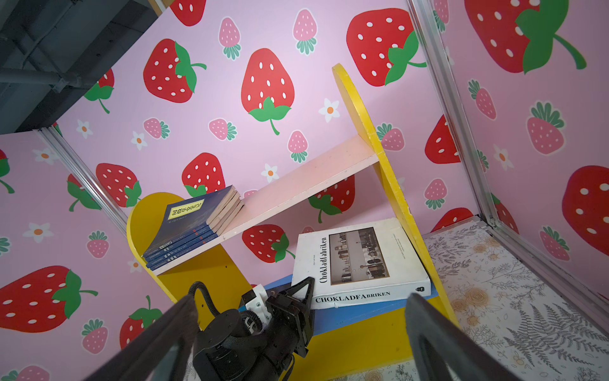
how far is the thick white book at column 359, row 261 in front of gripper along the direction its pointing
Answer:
~270 millimeters
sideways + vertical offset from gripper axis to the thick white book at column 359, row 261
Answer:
right 126 millimeters, down 245 millimeters
